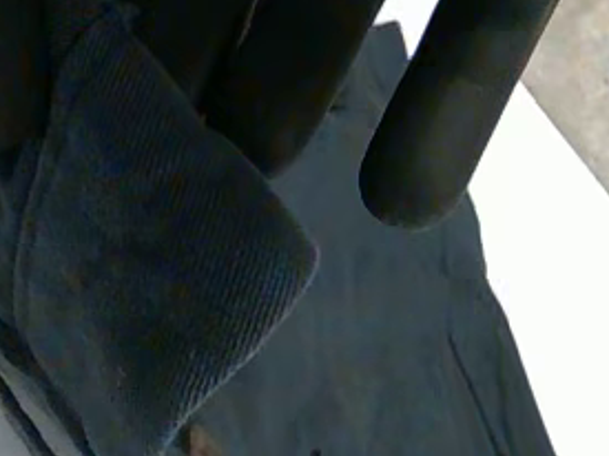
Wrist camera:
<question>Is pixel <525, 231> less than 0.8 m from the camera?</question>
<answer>Yes.</answer>
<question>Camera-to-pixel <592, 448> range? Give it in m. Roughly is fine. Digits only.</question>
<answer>0.50</answer>
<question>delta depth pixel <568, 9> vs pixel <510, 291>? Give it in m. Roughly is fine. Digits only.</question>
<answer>0.24</answer>
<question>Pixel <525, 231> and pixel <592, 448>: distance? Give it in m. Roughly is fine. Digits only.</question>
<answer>0.16</answer>
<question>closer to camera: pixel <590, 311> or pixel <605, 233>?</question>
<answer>pixel <590, 311></answer>
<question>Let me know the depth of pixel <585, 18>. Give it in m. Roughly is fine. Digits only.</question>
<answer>0.78</answer>
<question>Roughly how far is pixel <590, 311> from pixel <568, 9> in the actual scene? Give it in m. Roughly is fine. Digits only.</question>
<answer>0.30</answer>
